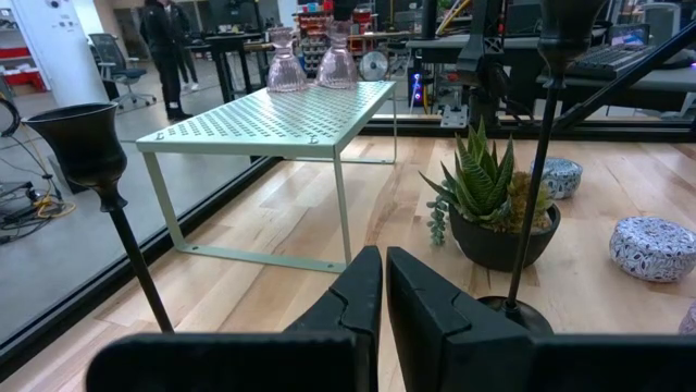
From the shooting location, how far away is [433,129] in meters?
0.753

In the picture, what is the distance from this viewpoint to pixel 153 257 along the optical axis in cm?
40.2

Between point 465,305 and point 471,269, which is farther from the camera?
point 471,269

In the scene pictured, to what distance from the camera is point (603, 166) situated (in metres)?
0.564

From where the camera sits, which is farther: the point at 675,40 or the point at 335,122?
the point at 675,40

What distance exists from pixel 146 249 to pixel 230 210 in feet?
0.428

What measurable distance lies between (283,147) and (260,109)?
156mm

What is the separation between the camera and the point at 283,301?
1.100ft

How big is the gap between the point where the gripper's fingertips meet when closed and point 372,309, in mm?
43

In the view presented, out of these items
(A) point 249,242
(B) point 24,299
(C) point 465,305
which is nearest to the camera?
(C) point 465,305

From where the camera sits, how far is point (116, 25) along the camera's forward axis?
3.504m

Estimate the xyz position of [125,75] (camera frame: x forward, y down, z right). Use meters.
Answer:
(3.402, -1.201, -2.200)

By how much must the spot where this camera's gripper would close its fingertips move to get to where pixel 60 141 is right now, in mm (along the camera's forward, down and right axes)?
(31, -42, -128)

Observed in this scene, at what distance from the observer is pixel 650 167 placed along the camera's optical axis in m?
0.549

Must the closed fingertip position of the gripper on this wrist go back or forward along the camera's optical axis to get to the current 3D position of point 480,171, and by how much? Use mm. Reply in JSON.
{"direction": "forward", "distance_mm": 215}

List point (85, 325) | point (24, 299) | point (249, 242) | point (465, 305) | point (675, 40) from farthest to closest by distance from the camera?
point (24, 299) → point (675, 40) → point (249, 242) → point (85, 325) → point (465, 305)

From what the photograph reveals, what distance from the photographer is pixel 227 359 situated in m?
0.035

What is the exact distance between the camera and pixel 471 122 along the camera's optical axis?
2.327ft

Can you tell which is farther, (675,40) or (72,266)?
(72,266)

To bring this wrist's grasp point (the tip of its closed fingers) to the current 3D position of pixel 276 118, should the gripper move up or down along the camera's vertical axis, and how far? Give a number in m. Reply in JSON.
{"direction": "up", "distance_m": 0.111}

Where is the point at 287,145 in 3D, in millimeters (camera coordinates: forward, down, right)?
(317, -48, -57)

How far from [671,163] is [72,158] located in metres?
0.746

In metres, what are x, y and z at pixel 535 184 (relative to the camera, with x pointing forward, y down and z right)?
(0.173, -0.007, 0.091)

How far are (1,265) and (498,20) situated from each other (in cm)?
230.9

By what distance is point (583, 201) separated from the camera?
0.468 meters

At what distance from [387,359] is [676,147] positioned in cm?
67.1

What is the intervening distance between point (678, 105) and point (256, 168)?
94.4cm
